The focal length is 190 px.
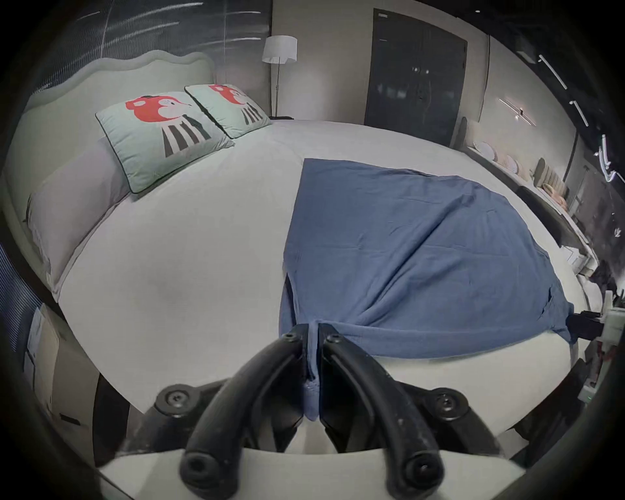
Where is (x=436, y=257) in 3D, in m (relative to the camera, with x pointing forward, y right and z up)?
(0.203, 0.157, -0.009)

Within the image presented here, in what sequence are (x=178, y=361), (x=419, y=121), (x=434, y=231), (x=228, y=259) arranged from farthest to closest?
1. (x=419, y=121)
2. (x=434, y=231)
3. (x=228, y=259)
4. (x=178, y=361)

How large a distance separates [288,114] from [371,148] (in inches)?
93.56

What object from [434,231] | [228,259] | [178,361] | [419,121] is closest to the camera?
[178,361]

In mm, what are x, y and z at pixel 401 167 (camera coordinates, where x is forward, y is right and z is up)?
(458, 253, 239)

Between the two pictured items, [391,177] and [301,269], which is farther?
[391,177]

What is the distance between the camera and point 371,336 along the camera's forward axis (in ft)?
0.438

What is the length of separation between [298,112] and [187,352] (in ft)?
9.638

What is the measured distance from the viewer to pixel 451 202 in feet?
0.974

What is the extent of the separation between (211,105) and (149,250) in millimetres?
803

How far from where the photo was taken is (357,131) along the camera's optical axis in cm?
83.3

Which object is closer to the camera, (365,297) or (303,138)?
(365,297)

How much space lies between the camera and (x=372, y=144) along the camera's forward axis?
0.631 meters

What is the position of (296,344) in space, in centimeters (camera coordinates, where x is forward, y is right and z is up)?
(8.6, -0.8, -4.7)

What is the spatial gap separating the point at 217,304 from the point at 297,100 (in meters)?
2.892

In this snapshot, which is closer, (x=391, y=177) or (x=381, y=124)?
(x=391, y=177)

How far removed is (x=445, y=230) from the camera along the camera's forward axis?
0.799ft

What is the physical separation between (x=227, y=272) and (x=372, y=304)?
6.20 inches

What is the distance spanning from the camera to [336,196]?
12.00 inches

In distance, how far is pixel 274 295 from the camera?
0.586ft

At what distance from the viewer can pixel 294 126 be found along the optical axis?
0.868 metres

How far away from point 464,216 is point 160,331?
0.488 metres

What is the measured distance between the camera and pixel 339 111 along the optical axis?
213.9cm
